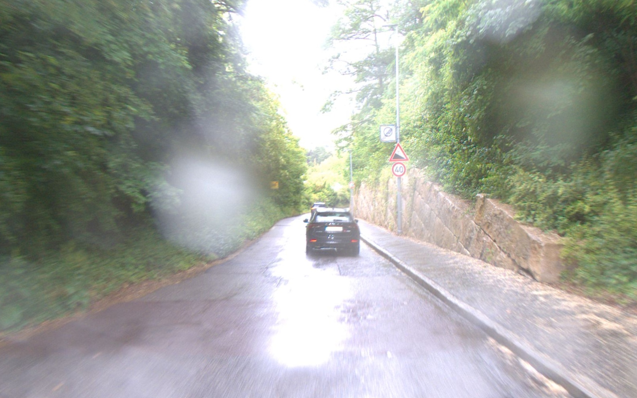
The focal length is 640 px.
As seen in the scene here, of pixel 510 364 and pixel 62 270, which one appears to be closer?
pixel 510 364

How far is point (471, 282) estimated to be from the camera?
1110 cm

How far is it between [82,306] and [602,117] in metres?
11.8

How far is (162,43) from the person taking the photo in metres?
12.0

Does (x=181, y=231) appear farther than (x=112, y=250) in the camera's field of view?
Yes

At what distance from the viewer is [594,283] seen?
9.55 m

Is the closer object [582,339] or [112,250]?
[582,339]

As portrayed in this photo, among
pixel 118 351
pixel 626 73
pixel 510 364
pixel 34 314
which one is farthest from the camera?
pixel 626 73

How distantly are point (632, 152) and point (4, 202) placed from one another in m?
9.71

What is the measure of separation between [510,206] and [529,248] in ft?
8.53

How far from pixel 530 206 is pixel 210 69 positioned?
9.32 meters

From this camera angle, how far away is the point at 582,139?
14.6 meters

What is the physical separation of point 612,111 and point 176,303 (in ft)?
34.4

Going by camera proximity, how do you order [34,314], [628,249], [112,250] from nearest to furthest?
[34,314]
[628,249]
[112,250]

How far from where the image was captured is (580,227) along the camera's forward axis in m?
10.8

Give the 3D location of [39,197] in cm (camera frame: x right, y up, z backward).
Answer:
(-459, 3, -1051)

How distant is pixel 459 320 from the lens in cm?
865

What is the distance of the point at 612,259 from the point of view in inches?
388

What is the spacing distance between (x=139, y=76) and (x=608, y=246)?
9512mm

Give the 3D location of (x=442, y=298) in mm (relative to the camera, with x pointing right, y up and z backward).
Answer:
(2025, -1545, -10554)

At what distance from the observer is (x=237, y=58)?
1810cm

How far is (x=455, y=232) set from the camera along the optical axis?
17.7 meters

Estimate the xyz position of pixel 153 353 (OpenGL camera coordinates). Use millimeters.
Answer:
(-1731, -1550, -6716)
